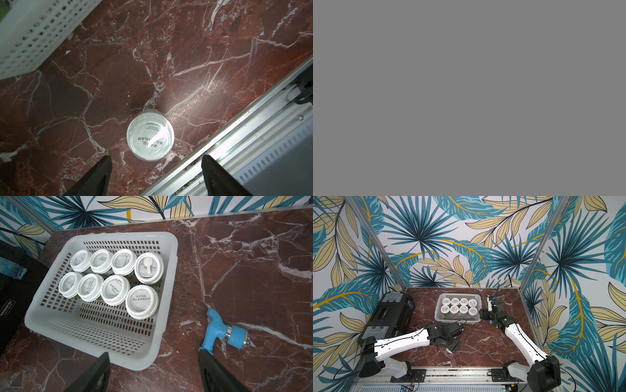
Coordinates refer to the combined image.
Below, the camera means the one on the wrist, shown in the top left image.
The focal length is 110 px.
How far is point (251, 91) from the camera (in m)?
0.213
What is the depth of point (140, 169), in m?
0.238
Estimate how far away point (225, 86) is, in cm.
21.1
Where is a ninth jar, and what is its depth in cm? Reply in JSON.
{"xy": [150, 136], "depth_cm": 16.7}
